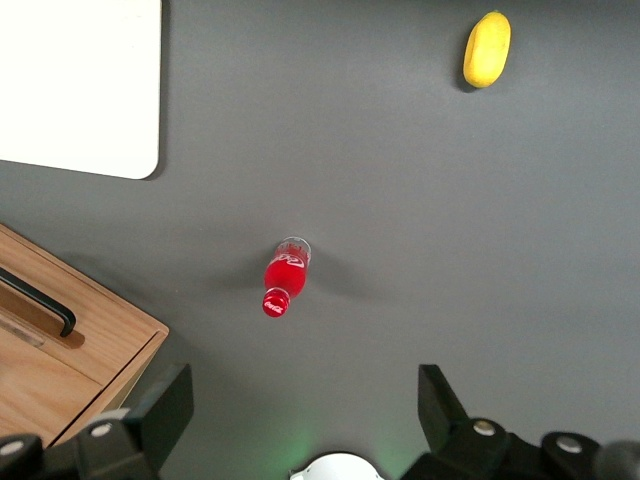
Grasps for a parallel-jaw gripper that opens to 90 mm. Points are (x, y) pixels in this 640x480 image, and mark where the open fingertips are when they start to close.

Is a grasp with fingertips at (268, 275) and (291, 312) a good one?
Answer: Yes

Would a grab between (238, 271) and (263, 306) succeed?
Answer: No

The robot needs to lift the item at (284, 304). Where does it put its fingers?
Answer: [[257, 290], [298, 301]]

